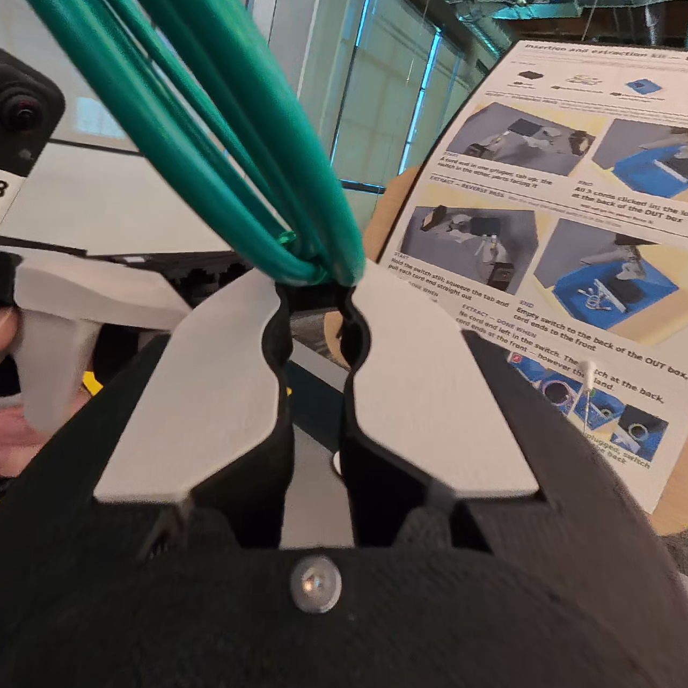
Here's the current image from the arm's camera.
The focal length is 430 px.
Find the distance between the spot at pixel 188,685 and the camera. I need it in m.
It's roughly 0.048 m from the lens.
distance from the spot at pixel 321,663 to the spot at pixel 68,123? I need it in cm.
Estimated: 317.0 cm.
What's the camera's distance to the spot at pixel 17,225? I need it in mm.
Roughly 2371 mm.
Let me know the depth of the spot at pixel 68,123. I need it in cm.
Somewhere near 235.9 cm.
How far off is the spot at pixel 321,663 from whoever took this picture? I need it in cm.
The depth is 5.0 cm.
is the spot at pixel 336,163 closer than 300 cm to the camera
no
